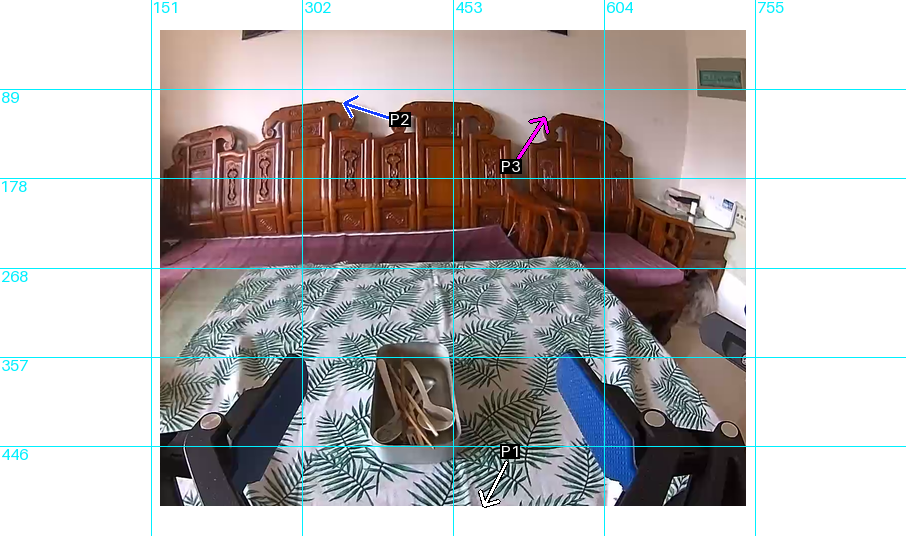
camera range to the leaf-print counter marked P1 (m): 0.314
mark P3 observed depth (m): 1.514
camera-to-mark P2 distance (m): 1.363
